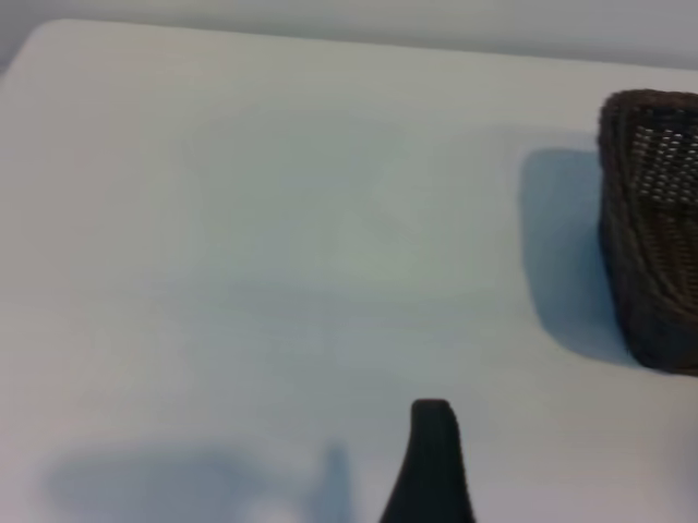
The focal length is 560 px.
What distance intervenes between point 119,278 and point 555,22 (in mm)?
465

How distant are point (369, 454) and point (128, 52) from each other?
16.45 inches

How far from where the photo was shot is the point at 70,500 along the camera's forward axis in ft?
0.917

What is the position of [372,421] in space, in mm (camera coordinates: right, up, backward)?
(9, -96, -312)

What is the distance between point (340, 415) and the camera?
12.33 inches

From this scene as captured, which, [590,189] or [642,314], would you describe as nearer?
[642,314]

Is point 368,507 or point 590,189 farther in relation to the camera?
point 590,189

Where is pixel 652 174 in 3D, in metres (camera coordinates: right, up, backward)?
(0.218, 0.053, -0.417)

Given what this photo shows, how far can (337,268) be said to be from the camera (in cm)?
37.5

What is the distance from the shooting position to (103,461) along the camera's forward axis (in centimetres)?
29.2

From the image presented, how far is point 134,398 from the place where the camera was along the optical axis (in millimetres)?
314

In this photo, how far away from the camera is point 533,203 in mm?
426

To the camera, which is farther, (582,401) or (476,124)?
(476,124)

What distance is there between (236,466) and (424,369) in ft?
0.386

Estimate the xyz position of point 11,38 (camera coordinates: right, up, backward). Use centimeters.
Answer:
(-35.6, 21.6, -58.8)

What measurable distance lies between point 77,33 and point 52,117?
12.5 cm

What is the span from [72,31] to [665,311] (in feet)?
1.783

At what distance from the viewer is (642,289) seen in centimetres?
30.7

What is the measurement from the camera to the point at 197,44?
20.95 inches

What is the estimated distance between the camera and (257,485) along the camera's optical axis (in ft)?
0.945

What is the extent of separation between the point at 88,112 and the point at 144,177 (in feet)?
0.304
